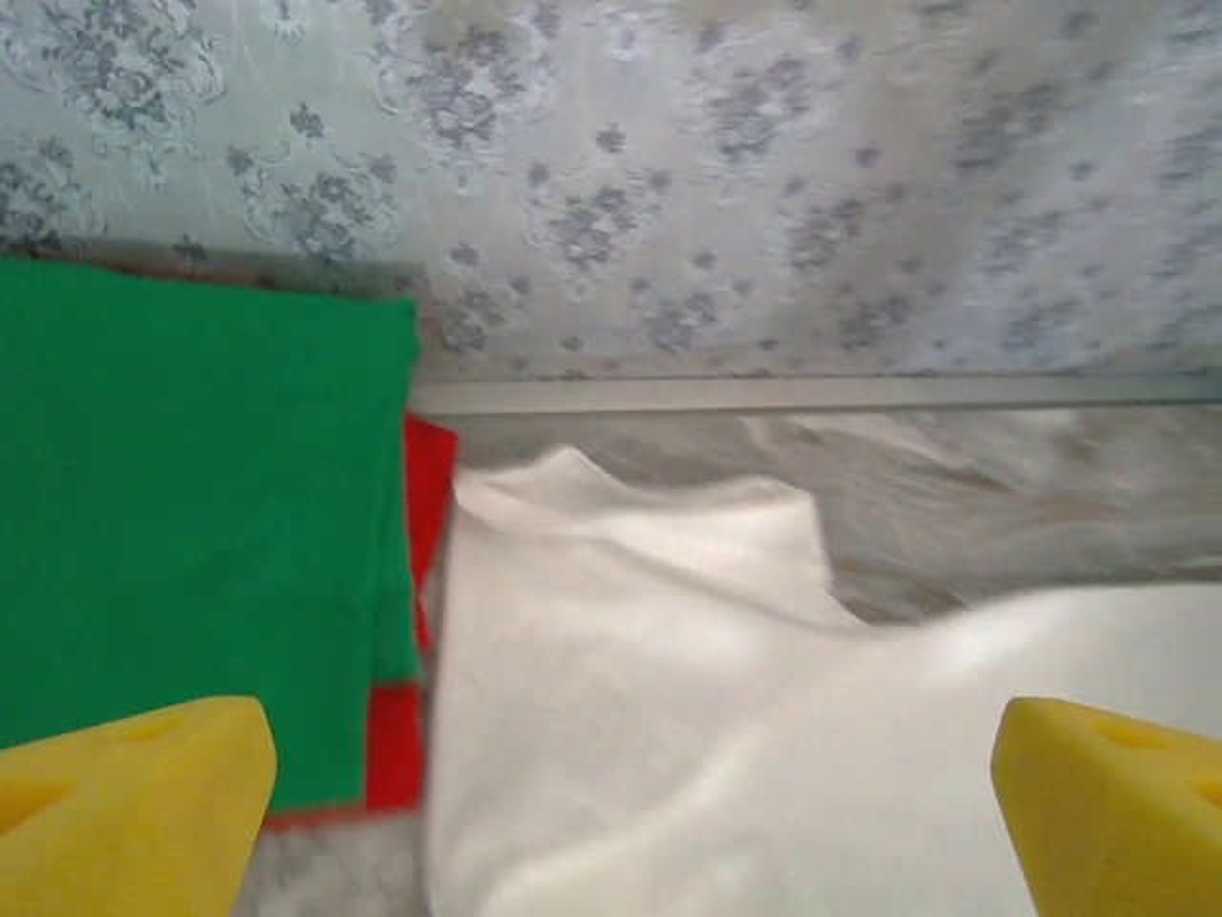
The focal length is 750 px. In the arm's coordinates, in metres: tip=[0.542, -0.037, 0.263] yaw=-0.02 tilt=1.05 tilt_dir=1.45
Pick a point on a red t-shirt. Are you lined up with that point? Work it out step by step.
Red t-shirt: pixel (430, 459)
Spot straight below the gripper: (527, 892)
Error right in the picture ≈ -0.062 m
Error up in the picture ≈ 0.179 m
Picture right, in the arm's axes = (cos(yaw), sin(yaw)) = (cos(-0.02), sin(-0.02)) = (1.000, -0.020)
Picture up, in the arm's axes = (-sin(yaw), cos(yaw)) = (0.020, 1.000)
Move = error right × picture right + error up × picture up = -0.062 × (1.000, -0.020) + 0.179 × (0.020, 1.000) = (-0.058, 0.180) m
New position = tip + move = (0.542, -0.037) + (-0.058, 0.180) = (0.484, 0.143) m
Distance to move = √((-0.058)² + 0.180²) = 0.189 m
Lined up (within 0.02 m)? 0.189 ≥ 0.02, so no
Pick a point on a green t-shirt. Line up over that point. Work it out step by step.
Green t-shirt: pixel (191, 495)
Spot straight below the gripper: (527, 892)
Error right in the picture ≈ -0.137 m
Error up in the picture ≈ 0.119 m
Picture right, in the arm's axes = (cos(yaw), sin(yaw)) = (cos(-0.02), sin(-0.02)) = (1.000, -0.020)
Picture up, in the arm's axes = (-sin(yaw), cos(yaw)) = (0.020, 1.000)
Move = error right × picture right + error up × picture up = -0.137 × (1.000, -0.020) + 0.119 × (0.020, 1.000) = (-0.135, 0.122) m
New position = tip + move = (0.542, -0.037) + (-0.135, 0.122) = (0.407, 0.085) m
Distance to move = √((-0.135)² + 0.122²) = 0.182 m
Lined up before moving (within 0.02 m)? 0.182 ≥ 0.02, so no
